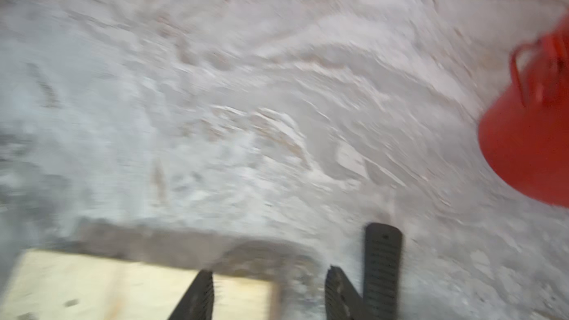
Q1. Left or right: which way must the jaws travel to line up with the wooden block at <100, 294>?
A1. Left, that's it.

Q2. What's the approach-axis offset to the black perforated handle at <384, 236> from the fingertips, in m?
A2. 0.084 m along the approach axis.

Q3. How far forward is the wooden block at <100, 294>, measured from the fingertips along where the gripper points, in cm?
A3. The wooden block at <100, 294> is 6.4 cm ahead.

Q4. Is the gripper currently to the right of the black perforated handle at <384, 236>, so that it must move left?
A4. No.

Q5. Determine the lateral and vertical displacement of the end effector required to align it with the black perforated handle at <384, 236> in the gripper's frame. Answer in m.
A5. Move 0.081 m to the right and 0.068 m down.

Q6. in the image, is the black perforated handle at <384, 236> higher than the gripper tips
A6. Yes.

